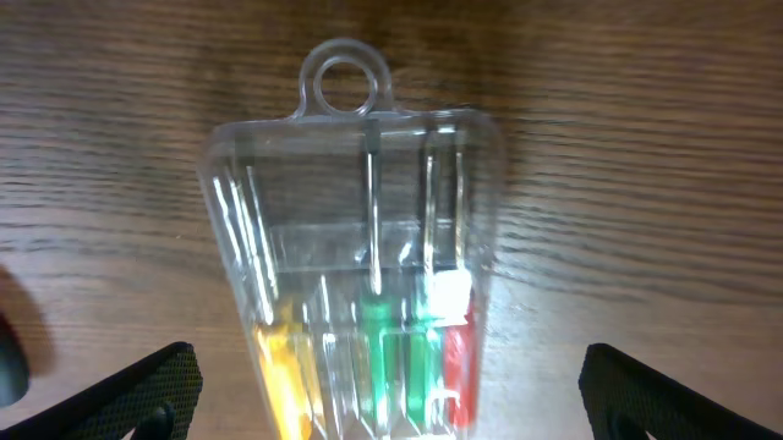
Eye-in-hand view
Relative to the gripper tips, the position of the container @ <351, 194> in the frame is higher.
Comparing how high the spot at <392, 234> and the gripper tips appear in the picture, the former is higher.
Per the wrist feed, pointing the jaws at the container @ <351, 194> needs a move up.
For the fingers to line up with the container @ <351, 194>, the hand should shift 11mm to the left.
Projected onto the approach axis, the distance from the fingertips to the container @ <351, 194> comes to 36mm.
